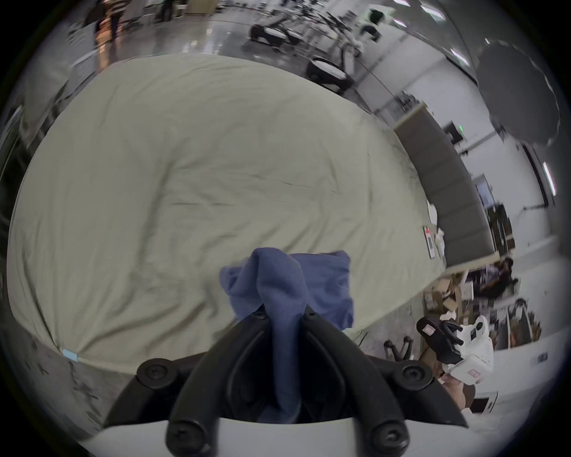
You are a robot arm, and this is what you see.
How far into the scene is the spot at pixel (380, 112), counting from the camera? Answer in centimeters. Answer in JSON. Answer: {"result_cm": 214.1}
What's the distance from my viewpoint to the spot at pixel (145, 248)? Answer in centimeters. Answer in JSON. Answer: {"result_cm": 23.0}
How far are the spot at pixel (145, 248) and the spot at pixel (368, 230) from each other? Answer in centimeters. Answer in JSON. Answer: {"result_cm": 55.1}
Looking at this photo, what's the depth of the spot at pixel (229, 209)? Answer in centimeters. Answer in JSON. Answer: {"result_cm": 31.9}
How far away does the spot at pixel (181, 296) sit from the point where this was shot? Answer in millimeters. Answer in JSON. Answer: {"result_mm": 235}
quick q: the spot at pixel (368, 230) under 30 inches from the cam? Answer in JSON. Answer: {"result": true}
